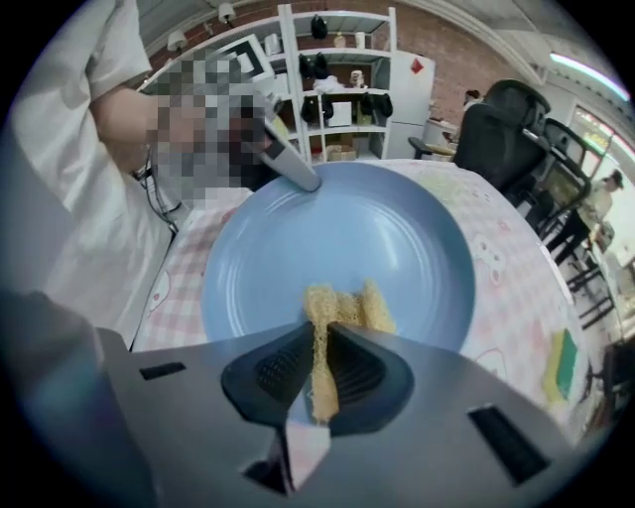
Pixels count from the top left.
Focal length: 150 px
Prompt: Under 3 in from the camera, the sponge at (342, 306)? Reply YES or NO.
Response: NO.

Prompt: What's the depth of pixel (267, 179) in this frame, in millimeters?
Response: About 178 mm.

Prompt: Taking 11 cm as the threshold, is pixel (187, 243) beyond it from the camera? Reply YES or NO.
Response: YES.

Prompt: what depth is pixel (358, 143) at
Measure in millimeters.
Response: About 1810 mm.

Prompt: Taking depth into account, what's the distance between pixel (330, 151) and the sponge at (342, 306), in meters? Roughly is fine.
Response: About 1.90 m.

